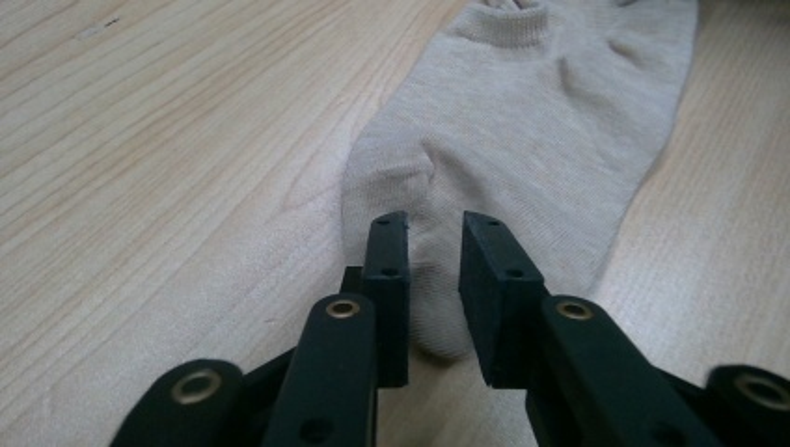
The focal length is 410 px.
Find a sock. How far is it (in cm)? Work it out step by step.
Position in the image: (517, 135)
Edges: (395, 95), (624, 208)
Size in the image = √((624 - 395)² + (208 - 95)²) = 255 px
True size ≈ 8.2 cm
Depth = focal length × true size / size in the image = 410 × 8.2 / 255 = 13.2 cm
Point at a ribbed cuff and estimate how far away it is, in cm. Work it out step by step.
Position in the image: (489, 25)
Edges: (453, 24), (546, 24)
Size in the image = 546 - 453 = 93 px
True size ≈ 3.3 cm
Depth = focal length × true size / size in the image = 410 × 3.3 / 93 = 14.5 cm
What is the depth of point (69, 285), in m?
0.114
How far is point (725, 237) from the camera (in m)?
0.125
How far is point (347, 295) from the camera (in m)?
0.071
